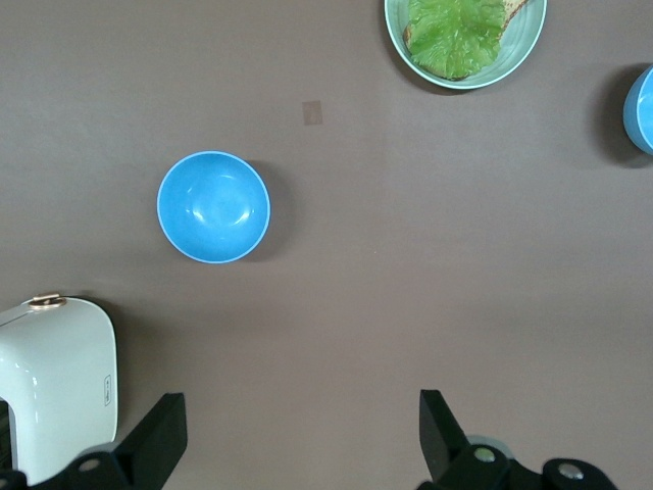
[request] up/down in my cam frame to face the blue bowl at pixel (214, 199)
a) up
b) down
[reply] a) up
[request] Does the TCP fall short of the blue bowl at pixel (214, 199) after 700 millimetres along its heading?
a) No
b) Yes
[reply] a) No
[request] If you want to line up with the blue bowl at pixel (214, 199), is it a left or a right move?
a) right
b) left
[reply] b) left
